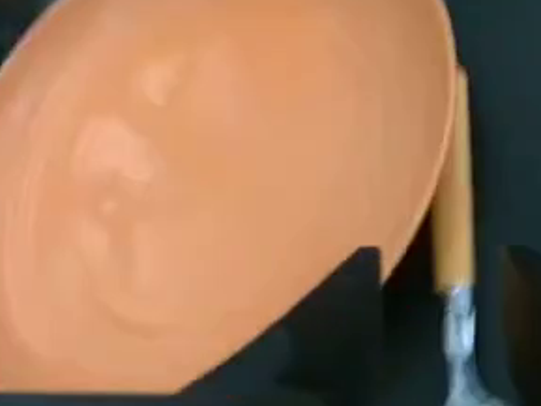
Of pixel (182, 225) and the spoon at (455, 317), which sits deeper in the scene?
Pixel (182, 225) is the more distant one.

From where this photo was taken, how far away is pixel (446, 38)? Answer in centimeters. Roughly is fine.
Somewhere near 22 cm.

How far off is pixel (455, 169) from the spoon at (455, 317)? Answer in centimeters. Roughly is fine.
I'd say 5 cm.

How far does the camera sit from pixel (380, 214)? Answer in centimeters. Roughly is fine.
Maybe 23 cm.

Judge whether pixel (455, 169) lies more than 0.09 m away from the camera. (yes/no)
Yes

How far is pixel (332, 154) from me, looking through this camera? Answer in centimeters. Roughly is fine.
Its depth is about 26 cm.

